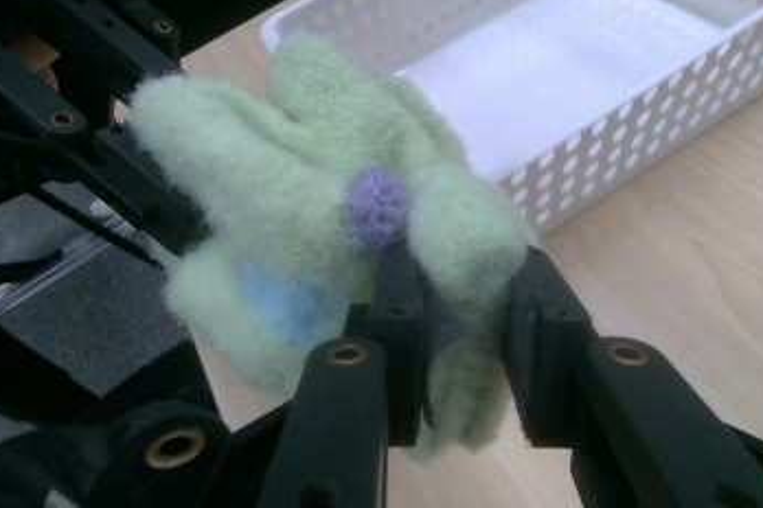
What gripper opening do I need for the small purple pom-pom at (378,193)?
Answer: 11 mm
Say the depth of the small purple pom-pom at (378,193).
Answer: 89 mm
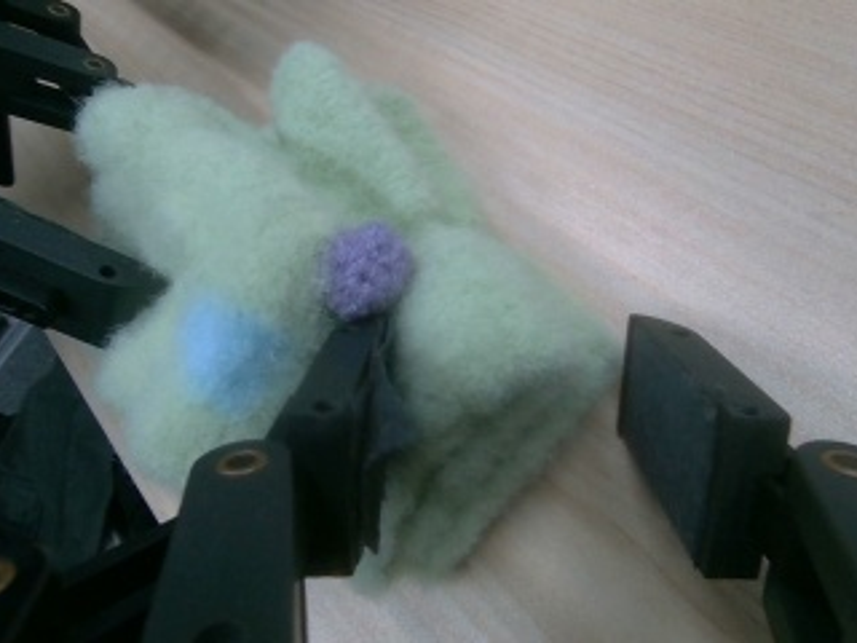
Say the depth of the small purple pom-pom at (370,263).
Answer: 88 mm
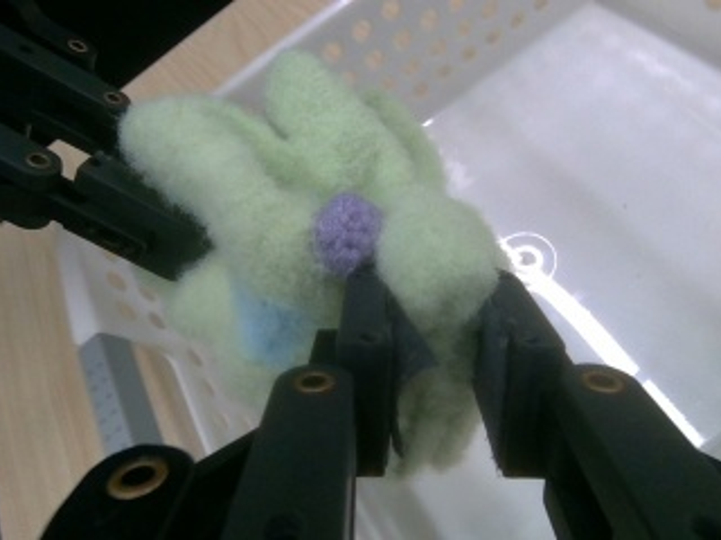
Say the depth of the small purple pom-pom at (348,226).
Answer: 90 mm
